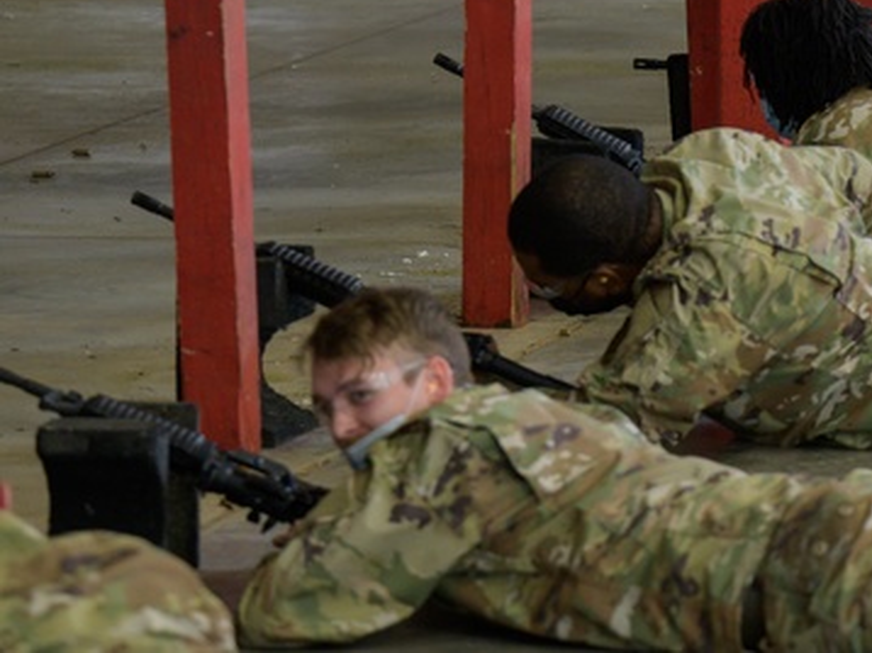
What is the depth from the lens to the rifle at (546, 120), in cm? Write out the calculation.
Edges: (434, 65), (642, 149)
Real size parallel to the image plane ≈ 41.9 cm
Apparent size = √((642 - 434)² + (149 - 65)²) = 224 px
Focal length ≈ 6390 px
Distance from the camera = focal length · real size / apparent size = 6390 · 41.9 / 224 = 1195.3 cm
